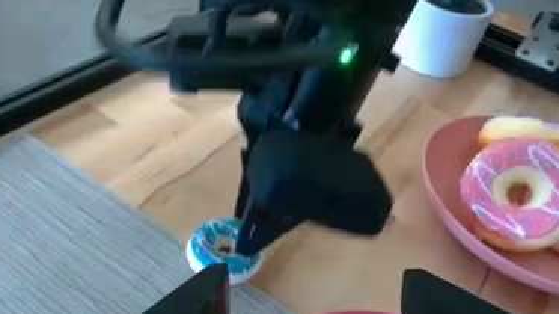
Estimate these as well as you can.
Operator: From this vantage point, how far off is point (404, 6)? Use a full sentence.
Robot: Point (404, 6) has a depth from the camera of 9.5 inches.
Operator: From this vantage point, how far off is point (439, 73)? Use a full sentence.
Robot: Point (439, 73) has a depth from the camera of 22.6 inches.
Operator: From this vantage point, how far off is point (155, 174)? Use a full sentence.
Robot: Point (155, 174) has a depth from the camera of 15.4 inches.
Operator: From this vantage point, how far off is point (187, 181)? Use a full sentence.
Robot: Point (187, 181) has a depth from the camera of 15.3 inches.
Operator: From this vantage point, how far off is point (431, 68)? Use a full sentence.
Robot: Point (431, 68) has a depth from the camera of 22.6 inches.
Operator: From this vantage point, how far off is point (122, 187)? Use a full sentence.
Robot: Point (122, 187) has a depth from the camera of 14.6 inches.
